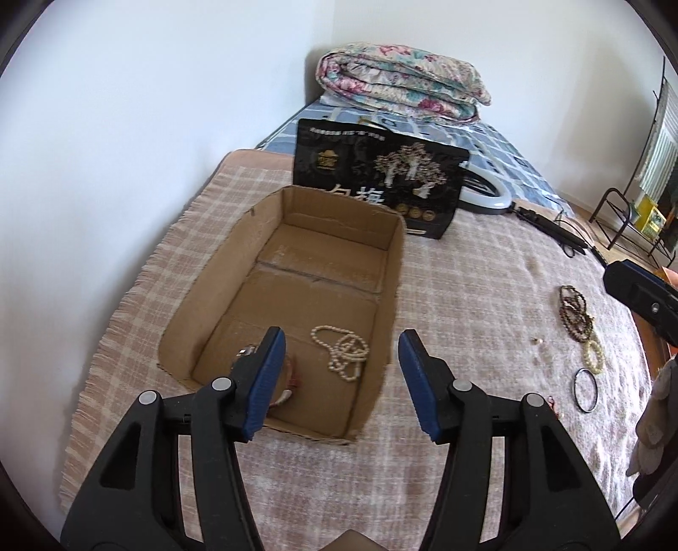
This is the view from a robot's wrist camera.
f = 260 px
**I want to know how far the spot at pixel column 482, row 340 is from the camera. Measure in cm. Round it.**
27 centimeters

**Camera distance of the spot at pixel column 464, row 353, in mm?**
259 millimeters

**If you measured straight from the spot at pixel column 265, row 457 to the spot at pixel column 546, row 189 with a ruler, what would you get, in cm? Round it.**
106 centimeters

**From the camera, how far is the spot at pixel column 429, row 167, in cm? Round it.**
32 centimeters

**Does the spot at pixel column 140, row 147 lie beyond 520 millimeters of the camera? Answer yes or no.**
no

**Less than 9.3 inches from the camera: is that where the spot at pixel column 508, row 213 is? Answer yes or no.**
no

